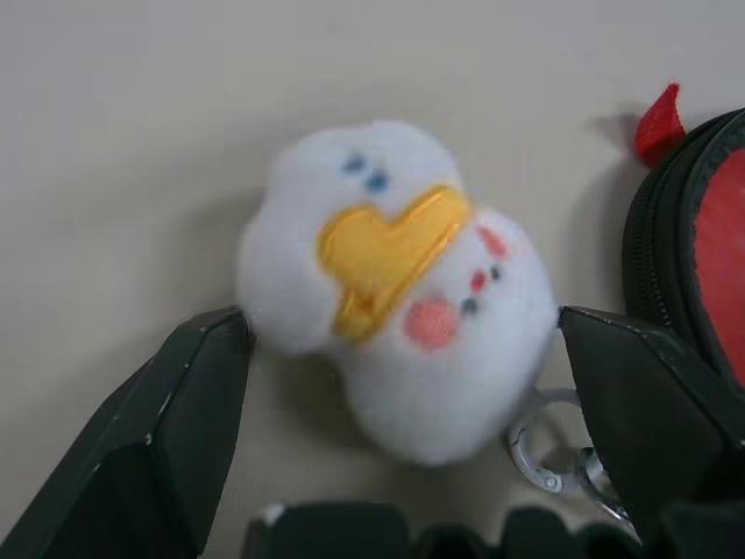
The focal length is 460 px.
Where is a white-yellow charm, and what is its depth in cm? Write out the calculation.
Pixel: (402, 310)
Opposite edges: (270, 171), (523, 394)
Size in pixels = √((523 - 270)² + (394 - 171)²) = 337 px
Actual size ≈ 6.7 cm
Distance = focal length × actual size / size in pixels = 460 × 6.7 / 337 = 9.1 cm
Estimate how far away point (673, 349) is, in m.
0.07
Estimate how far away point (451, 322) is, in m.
0.08
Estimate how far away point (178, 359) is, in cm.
7.0
